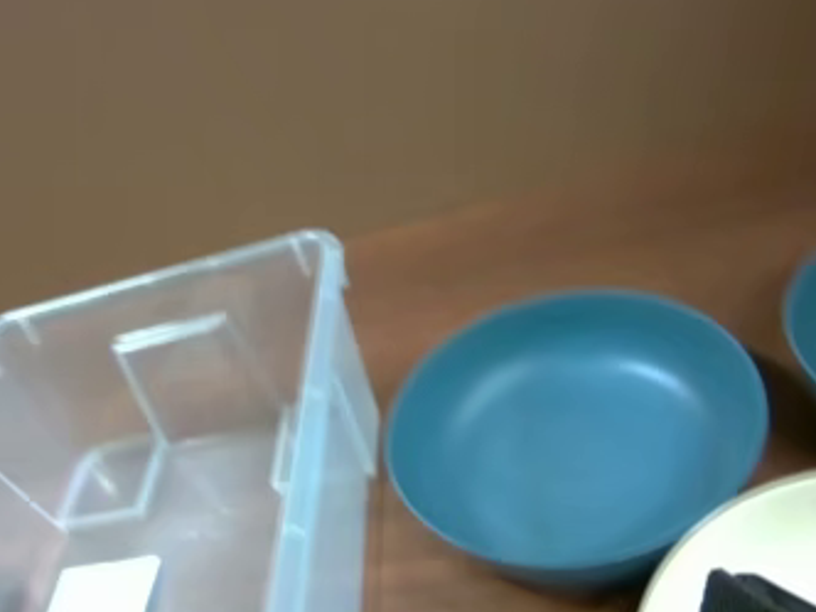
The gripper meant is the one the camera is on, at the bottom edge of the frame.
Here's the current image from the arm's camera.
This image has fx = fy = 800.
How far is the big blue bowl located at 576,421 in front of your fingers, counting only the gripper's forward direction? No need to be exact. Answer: Roughly 34 centimetres ahead of the tips.
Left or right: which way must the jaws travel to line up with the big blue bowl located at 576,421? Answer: Right, I think.
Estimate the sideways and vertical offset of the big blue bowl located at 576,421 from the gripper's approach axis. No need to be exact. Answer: The gripper should go 14 centimetres right and 19 centimetres down.
